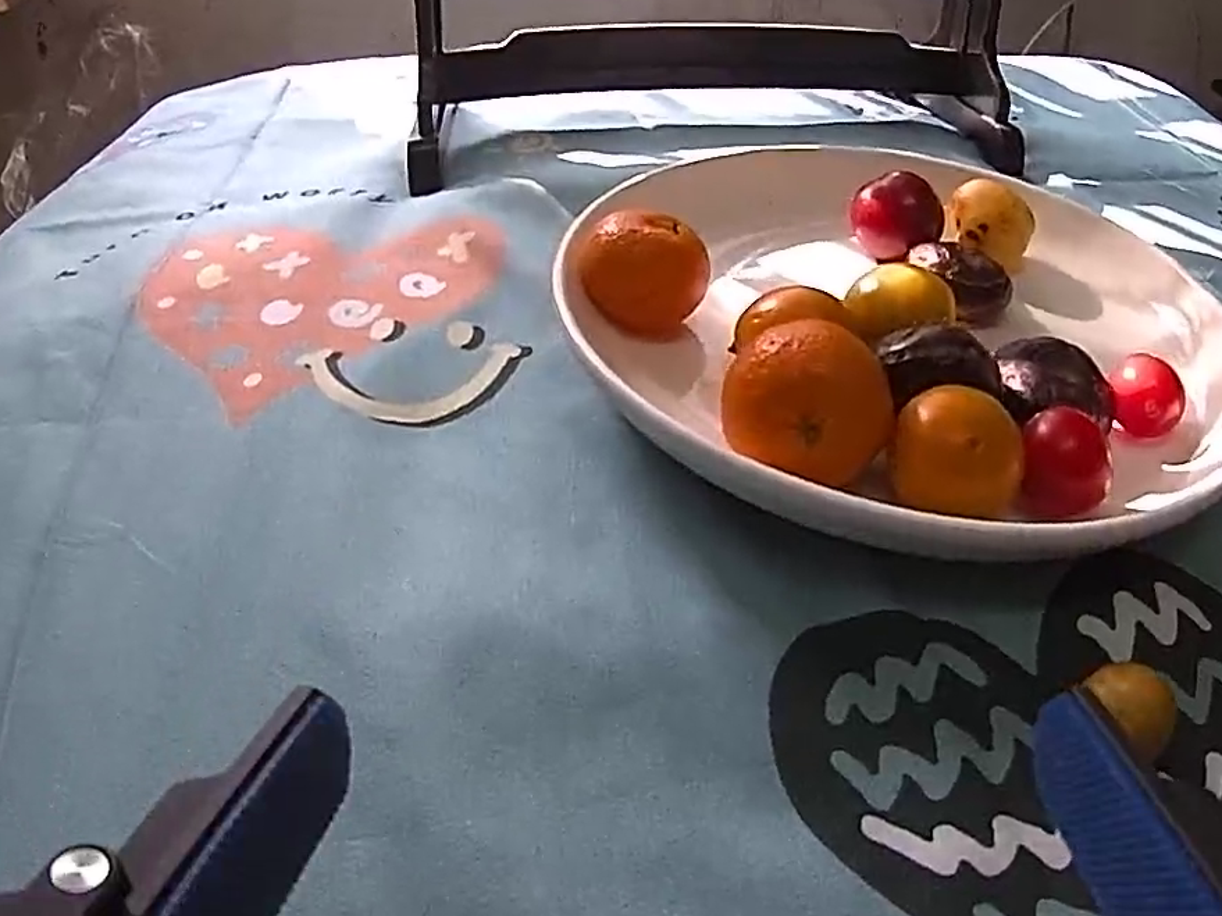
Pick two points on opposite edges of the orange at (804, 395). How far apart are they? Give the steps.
Physical span ≈ 4.5 cm
Edge pixels: (729, 368), (891, 426)
Span in the image = √((891 − 729)² + (426 − 368)²) = 172 px
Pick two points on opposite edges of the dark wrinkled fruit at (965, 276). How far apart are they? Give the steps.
Physical span ≈ 3.7 cm
Edge pixels: (934, 242), (1000, 314)
Span in the image = √((1000 − 934)² + (314 − 242)²) = 98 px
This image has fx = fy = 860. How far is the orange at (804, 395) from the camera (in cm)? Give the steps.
Distance = focal length × physical span / span in the image = 860 × 4.5 / 172 = 22.5 cm
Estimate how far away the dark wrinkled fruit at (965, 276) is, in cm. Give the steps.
Distance = focal length × physical span / span in the image = 860 × 3.7 / 98 = 32.5 cm
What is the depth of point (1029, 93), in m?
0.60
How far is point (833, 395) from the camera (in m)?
0.22
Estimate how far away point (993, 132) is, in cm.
47.9
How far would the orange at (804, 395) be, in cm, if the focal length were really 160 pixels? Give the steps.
Distance = focal length × physical span / span in the image = 160 × 4.5 / 172 = 4.2 cm
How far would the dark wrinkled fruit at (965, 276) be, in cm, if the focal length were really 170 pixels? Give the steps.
Distance = focal length × physical span / span in the image = 170 × 3.7 / 98 = 6.4 cm
